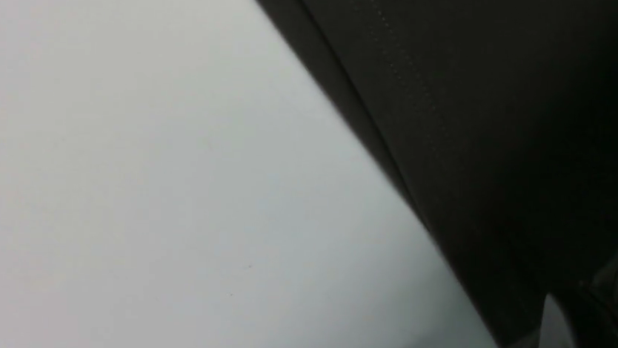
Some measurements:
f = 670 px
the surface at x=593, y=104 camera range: 9.5 inches
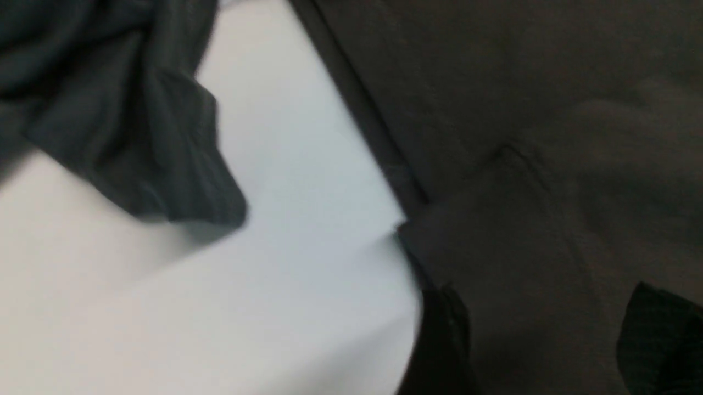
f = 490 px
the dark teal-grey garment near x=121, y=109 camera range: 7.3 inches
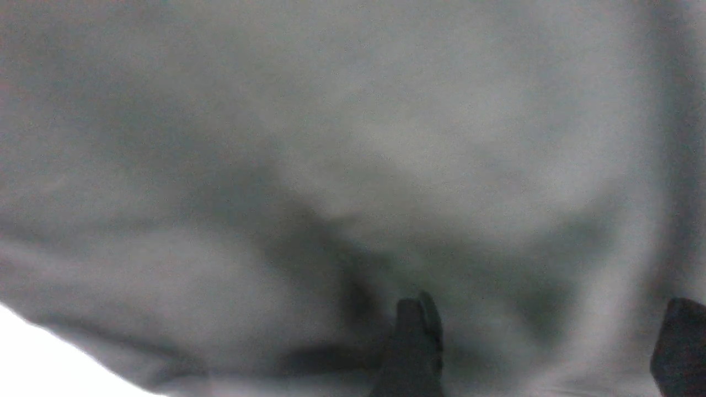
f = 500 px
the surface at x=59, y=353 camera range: 7.4 inches
